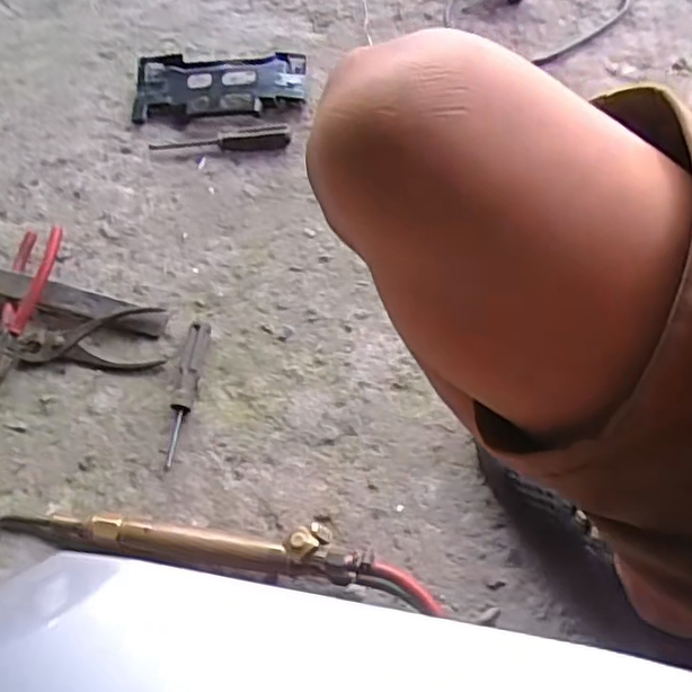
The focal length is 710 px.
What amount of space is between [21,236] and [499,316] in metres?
0.651

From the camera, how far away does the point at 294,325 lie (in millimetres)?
713

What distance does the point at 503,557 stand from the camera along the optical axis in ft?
1.941

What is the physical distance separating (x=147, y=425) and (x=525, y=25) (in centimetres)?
65.9

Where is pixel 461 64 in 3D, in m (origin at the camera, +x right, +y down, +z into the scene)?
(0.044, -0.107, 0.269)

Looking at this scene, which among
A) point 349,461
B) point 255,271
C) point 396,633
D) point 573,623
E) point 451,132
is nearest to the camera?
point 396,633

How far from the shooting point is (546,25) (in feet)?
2.891

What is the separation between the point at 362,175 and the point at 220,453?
429mm

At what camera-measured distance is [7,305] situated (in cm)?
73.1

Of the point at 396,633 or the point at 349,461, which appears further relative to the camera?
the point at 349,461

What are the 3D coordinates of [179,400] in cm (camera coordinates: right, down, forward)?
(-15.6, 5.1, 66.2)

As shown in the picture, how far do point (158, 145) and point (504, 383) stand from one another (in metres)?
0.652

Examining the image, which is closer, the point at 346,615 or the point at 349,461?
the point at 346,615

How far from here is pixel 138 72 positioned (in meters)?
0.880

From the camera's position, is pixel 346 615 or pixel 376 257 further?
pixel 376 257

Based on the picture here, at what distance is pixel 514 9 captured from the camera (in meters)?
0.891

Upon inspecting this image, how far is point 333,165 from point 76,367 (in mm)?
507

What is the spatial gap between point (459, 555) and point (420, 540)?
0.111 ft

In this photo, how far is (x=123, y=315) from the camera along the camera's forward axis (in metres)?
0.714

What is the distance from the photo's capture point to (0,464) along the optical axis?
66.5 cm

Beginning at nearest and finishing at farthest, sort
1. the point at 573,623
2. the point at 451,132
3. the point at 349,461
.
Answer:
the point at 451,132 < the point at 573,623 < the point at 349,461

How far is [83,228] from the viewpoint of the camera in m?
0.786

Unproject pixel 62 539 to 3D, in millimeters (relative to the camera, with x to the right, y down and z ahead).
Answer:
(-247, 169, 617)
